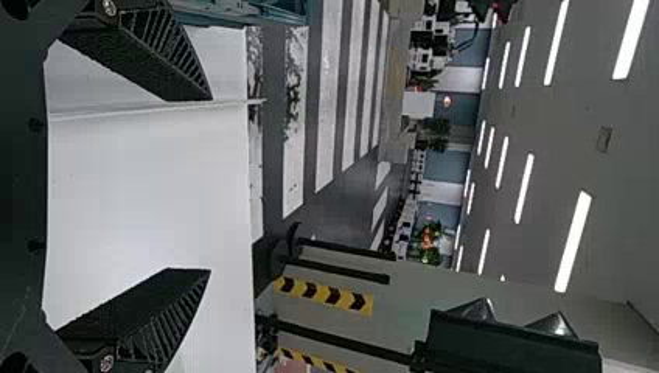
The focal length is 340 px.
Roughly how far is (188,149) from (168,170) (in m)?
0.045

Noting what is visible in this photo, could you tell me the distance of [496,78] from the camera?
10.452m

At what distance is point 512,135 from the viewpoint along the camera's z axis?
24.320 feet

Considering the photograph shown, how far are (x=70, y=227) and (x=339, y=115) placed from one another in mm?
3532

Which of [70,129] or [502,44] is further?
[502,44]

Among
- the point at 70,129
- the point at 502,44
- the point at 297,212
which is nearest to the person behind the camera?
the point at 70,129

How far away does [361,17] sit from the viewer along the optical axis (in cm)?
400.4

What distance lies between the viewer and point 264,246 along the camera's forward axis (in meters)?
2.440

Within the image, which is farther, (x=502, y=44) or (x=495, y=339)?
(x=502, y=44)

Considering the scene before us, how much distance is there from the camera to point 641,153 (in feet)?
9.002

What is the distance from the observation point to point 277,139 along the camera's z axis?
2384mm

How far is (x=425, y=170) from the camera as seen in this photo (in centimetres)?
1400.5

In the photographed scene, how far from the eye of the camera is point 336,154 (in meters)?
3.829

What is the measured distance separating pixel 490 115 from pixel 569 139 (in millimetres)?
6801

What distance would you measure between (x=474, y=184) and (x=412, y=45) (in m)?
5.608

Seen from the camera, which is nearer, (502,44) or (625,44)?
(625,44)

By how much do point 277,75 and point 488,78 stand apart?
11.746 metres

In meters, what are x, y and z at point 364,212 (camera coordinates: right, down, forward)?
(0.628, 0.491, 6.106)

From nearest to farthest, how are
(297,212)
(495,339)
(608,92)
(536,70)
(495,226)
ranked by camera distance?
(495,339), (297,212), (608,92), (536,70), (495,226)

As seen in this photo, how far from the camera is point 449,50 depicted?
9.226 m

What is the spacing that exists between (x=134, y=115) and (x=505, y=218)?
751.2cm

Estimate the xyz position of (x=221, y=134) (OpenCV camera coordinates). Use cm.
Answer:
(-17.3, -8.1, 53.9)

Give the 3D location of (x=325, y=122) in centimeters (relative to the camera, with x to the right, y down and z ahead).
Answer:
(-4.0, -62.0, 332.2)
